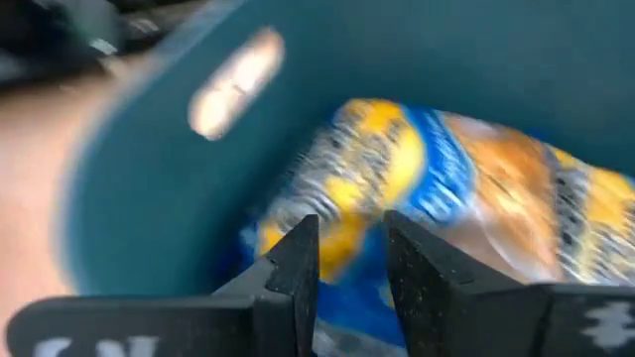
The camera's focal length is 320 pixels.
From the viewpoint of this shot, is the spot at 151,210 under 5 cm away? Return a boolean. false
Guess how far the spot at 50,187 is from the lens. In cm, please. I'd estimate 20.7 cm.
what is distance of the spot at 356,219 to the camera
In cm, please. Close to 13.1 cm.
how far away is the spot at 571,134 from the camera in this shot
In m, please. Depth: 0.170 m.
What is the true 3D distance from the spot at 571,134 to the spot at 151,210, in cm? Somewhere around 20.6 cm.
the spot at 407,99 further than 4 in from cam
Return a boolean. true
